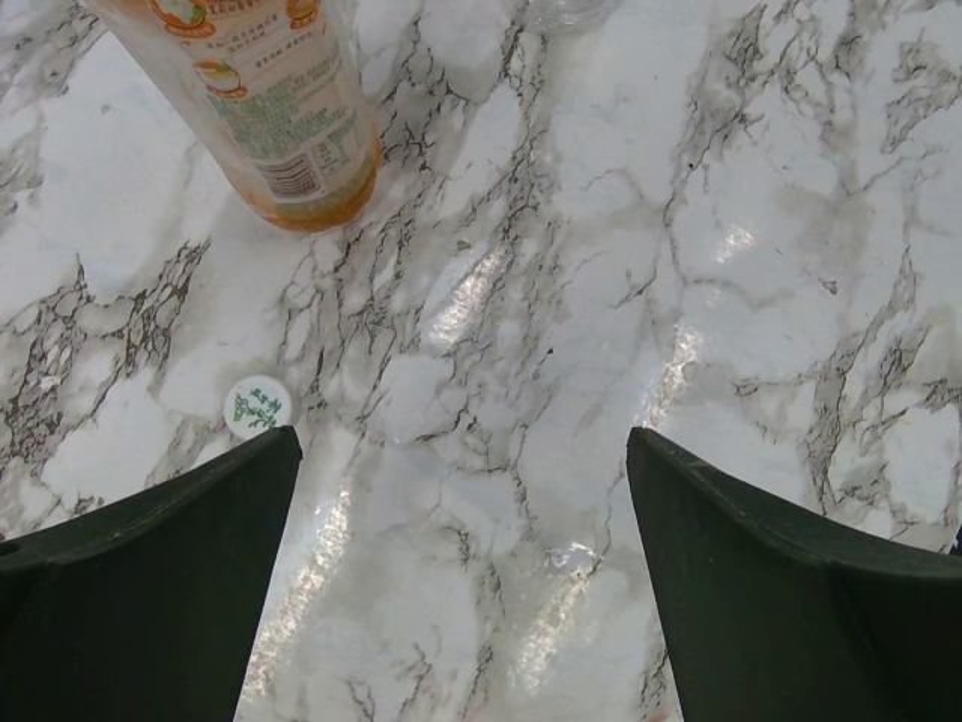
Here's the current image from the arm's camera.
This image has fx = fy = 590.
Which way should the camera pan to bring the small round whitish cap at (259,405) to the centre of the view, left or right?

Left.

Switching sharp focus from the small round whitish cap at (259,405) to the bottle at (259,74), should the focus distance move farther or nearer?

Nearer.

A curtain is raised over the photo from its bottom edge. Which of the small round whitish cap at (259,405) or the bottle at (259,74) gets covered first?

The small round whitish cap.

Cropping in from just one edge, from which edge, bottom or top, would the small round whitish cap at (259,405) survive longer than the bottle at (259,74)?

Top.

